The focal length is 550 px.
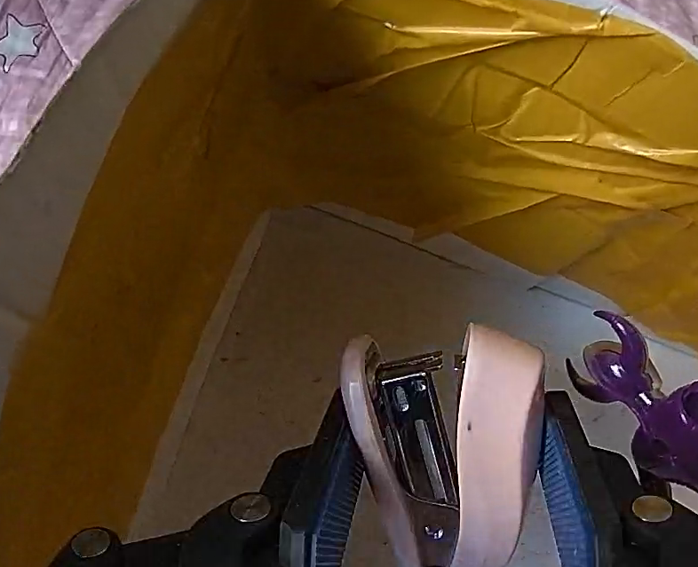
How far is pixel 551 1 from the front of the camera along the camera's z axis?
2.77 inches

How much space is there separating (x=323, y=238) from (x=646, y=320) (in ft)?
0.365

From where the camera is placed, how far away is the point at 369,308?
172 mm

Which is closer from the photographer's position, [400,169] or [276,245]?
[400,169]

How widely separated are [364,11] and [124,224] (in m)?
0.054

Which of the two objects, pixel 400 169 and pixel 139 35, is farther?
pixel 400 169

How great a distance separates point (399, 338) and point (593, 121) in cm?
9.8

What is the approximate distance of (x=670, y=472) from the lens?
101 millimetres

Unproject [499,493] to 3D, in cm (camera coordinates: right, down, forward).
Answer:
(2.8, 4.2, 9.9)

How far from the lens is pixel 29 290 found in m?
0.067

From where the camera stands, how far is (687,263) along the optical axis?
4.87 inches

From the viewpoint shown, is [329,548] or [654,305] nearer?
[329,548]

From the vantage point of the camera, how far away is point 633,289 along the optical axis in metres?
0.150

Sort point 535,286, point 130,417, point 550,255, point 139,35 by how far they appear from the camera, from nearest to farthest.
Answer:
1. point 139,35
2. point 130,417
3. point 550,255
4. point 535,286

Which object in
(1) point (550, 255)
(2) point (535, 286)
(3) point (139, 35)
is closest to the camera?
(3) point (139, 35)

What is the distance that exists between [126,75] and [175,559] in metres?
0.073

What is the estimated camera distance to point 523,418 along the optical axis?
9.7 centimetres

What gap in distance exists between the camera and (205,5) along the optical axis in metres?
0.075

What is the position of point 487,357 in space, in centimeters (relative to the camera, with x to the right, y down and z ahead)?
(2.6, 1.4, 10.1)

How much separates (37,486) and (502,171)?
0.116 m

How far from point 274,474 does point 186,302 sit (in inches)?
2.19

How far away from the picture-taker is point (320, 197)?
170mm

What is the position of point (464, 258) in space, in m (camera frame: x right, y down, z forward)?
(0.037, -0.008, 0.172)
